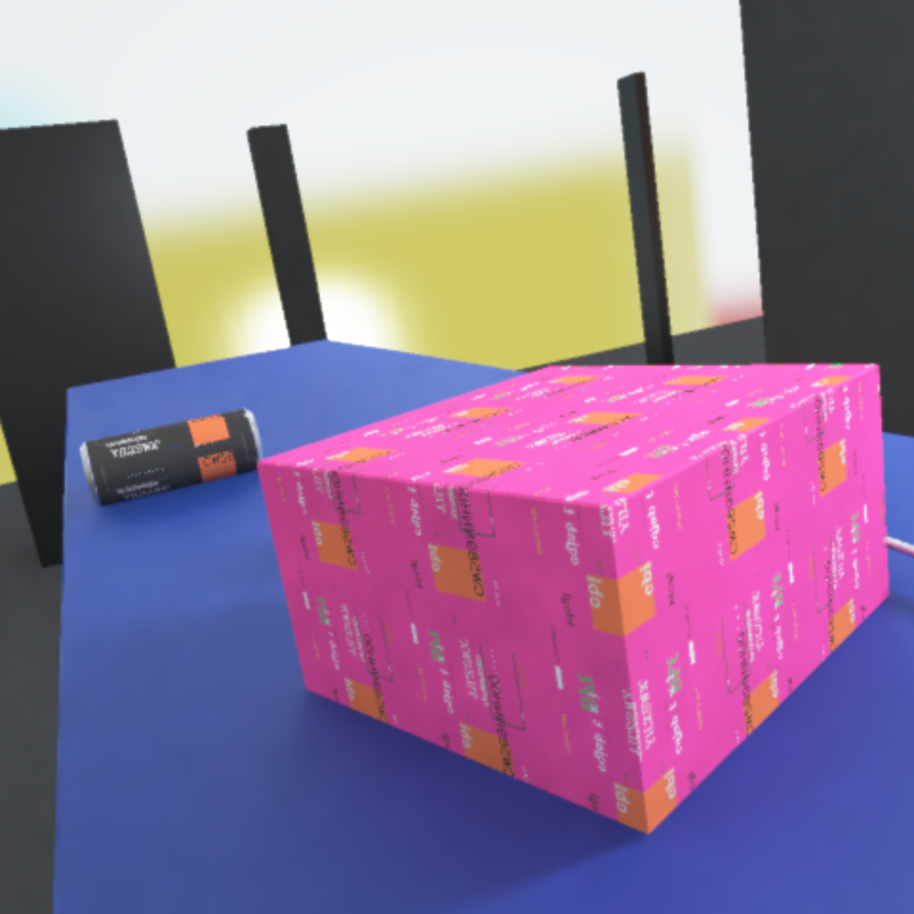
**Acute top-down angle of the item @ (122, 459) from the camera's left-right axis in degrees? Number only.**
21

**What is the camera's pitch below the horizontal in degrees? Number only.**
14

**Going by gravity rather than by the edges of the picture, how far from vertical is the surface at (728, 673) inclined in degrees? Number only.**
0

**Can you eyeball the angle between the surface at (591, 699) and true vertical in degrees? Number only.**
0

